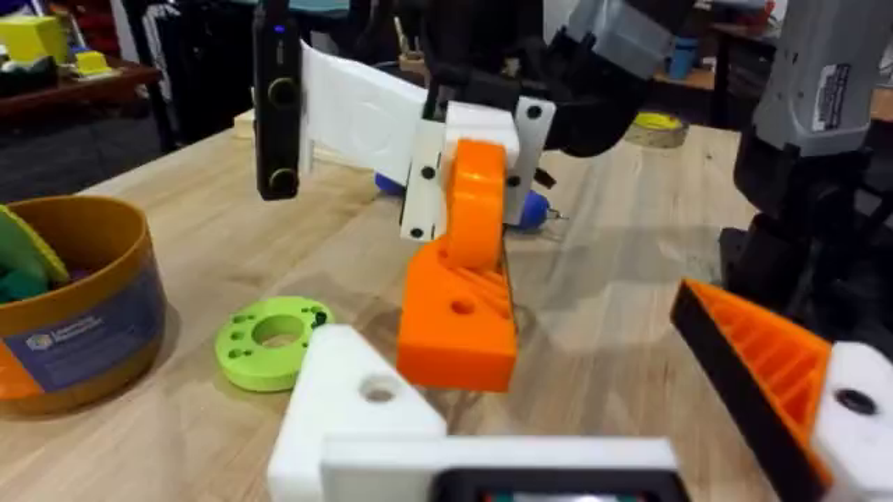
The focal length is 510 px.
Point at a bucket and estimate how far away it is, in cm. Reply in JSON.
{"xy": [84, 321], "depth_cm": 30.4}
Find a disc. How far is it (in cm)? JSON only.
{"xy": [272, 342], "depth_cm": 39.1}
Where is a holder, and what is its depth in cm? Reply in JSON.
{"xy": [349, 405], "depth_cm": 12.4}
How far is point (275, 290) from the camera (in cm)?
45.1
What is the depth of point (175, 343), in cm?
39.1
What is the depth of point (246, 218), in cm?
55.5
